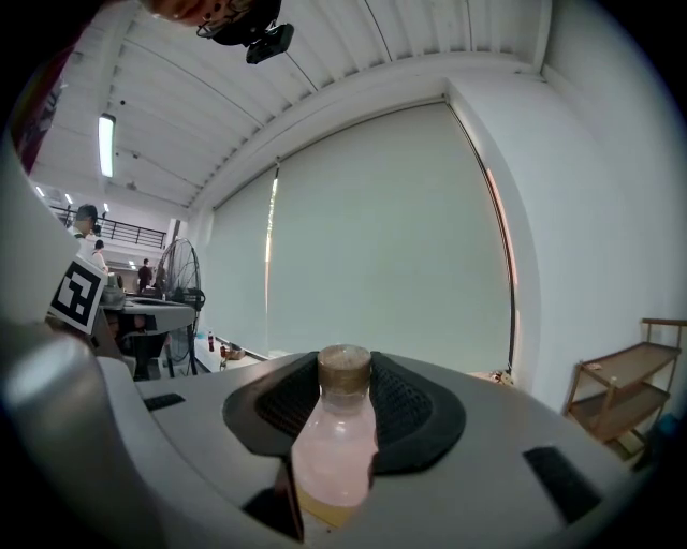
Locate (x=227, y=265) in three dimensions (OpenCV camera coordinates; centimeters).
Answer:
(-156.0, -8.7, 188.3)

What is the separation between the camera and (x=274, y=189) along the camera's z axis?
158.2 centimetres

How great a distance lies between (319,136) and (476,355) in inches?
86.30

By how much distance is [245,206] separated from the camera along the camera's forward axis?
1.849m

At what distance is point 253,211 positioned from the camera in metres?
1.715

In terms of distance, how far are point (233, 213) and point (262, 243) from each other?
1053mm

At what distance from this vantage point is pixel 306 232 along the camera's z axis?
1268mm

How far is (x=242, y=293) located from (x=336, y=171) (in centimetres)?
157.3

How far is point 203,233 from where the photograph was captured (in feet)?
7.568

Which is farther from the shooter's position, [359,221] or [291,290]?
[291,290]

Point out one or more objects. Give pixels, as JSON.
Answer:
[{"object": "container", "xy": [333, 451]}]

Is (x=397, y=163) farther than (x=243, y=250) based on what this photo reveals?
No

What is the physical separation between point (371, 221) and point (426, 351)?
848 mm

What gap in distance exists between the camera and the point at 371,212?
103.2 centimetres

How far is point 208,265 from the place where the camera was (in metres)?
2.250

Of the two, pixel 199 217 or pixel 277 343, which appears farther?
pixel 199 217

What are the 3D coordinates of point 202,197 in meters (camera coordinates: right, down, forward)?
(-2.577, -1.349, 2.230)

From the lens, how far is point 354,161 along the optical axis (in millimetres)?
1148
